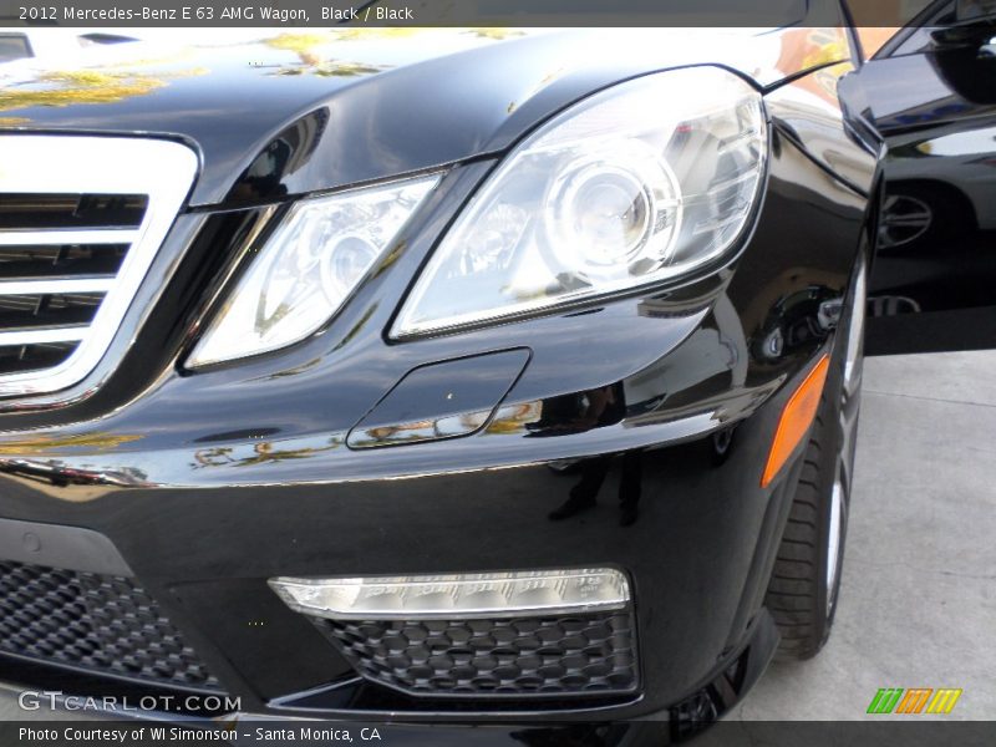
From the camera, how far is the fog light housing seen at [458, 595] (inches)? 58.1 inches.
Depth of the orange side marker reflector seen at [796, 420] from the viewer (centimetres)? 156.1 centimetres.
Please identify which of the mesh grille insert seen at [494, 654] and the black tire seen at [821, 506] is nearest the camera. The mesh grille insert.
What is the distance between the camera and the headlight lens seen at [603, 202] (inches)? 59.4 inches.
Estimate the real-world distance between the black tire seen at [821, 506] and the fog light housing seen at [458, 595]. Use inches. 19.6 inches.
